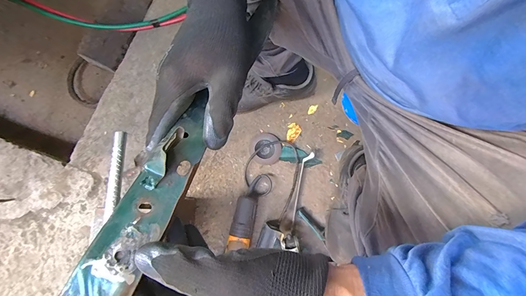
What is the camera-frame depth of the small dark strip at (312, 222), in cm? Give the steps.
Edges: (297, 209), (325, 238)
Real size across the view ≈ 10.8 cm
Size in the image = √((325 − 297)² + (238 − 209)²) = 40 px
Focal length ≈ 260 px
Distance = focal length × real size ÷ size in the image = 260 × 10.8 ÷ 40 = 70.2 cm
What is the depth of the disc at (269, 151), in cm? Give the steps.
Edges: (265, 132), (265, 165)
Real size across the view ≈ 9.4 cm
Size in the image = 165 − 132 = 33 px
Distance = focal length × real size ÷ size in the image = 260 × 9.4 ÷ 33 = 74.1 cm
